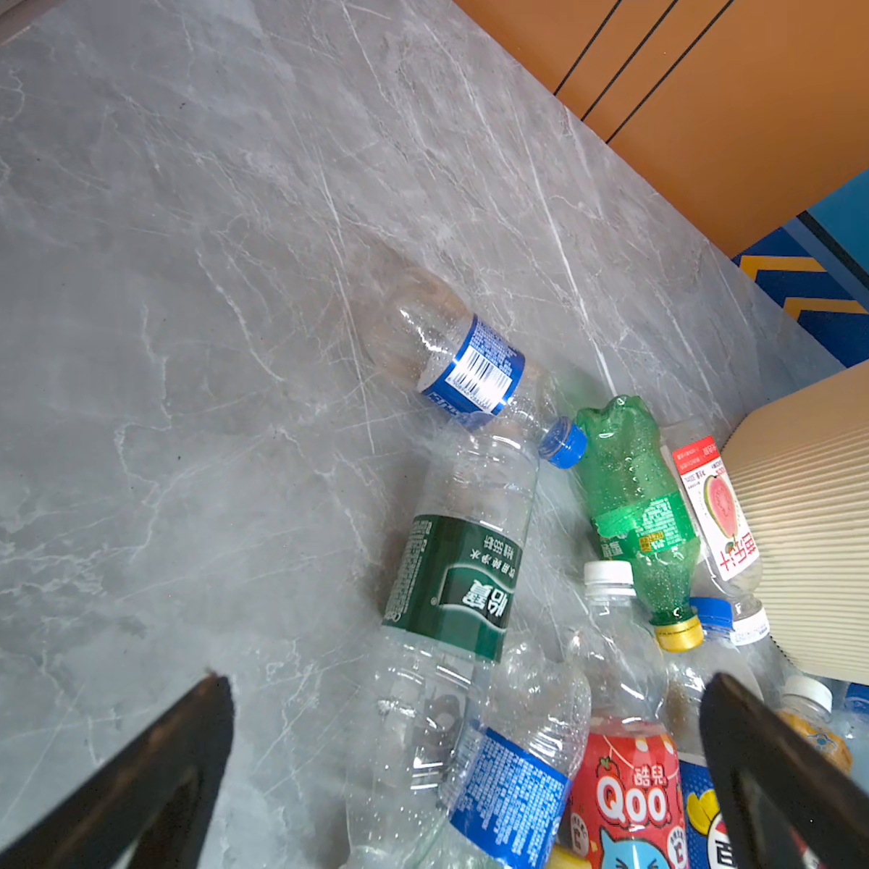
To group a napkin with the yellow cap at (x=681, y=638), which side of the photo, left or right, should it be placed on?
(a) left (b) right
(b) right
From the point of view of a person staring straight into this camera, is the green bottle at (x=633, y=493) toward their right or left?
(a) right (b) left
(b) left
